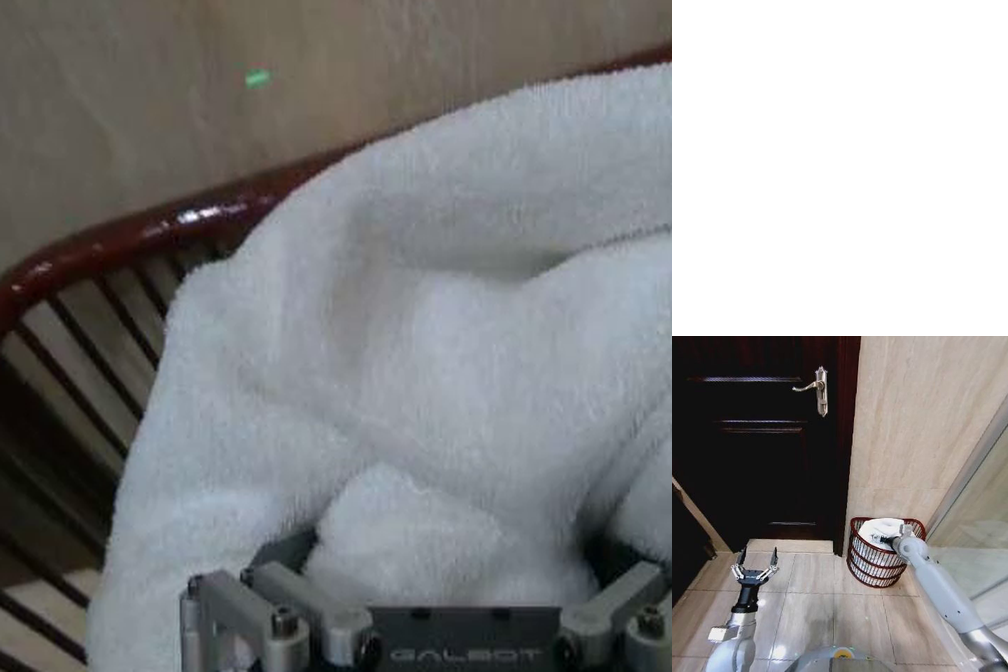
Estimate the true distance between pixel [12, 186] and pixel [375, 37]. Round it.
16 centimeters
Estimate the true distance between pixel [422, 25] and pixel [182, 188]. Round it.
11 centimeters
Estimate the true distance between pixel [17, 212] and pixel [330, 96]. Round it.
14 centimeters
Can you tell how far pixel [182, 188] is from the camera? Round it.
24 centimeters
